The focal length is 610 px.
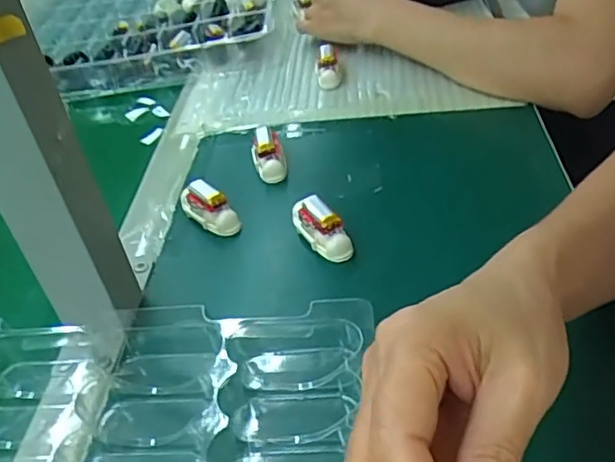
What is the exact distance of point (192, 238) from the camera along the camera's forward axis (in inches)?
17.74

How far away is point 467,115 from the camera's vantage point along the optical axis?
52.6 cm

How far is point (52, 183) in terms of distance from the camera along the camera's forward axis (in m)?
0.314

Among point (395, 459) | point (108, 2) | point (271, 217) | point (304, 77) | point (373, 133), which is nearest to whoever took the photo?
point (395, 459)

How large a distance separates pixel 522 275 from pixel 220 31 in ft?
1.754

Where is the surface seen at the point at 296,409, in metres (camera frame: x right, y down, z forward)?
(-0.006, 0.095, 0.322)

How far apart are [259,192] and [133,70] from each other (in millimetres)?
268

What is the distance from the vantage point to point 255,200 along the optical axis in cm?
48.3

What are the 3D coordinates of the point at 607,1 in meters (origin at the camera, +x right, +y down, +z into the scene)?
(0.229, -0.176, 0.468)

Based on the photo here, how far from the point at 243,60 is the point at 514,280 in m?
0.486

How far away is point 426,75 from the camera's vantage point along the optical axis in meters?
0.580

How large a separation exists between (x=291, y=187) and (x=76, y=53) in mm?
370

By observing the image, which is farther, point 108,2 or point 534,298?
point 108,2

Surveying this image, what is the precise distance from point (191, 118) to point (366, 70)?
7.12 inches

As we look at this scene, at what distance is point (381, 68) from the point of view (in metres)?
0.606

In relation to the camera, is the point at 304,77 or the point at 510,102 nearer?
the point at 510,102

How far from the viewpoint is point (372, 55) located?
632mm

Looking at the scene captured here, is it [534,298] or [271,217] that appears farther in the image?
[271,217]

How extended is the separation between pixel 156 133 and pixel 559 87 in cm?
36.0

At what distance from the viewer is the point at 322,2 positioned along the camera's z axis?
620mm

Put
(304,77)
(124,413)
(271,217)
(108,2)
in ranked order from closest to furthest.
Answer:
1. (124,413)
2. (271,217)
3. (304,77)
4. (108,2)

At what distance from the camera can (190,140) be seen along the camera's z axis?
55.8 cm

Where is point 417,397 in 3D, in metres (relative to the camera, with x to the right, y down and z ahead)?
(0.033, 0.050, 0.183)
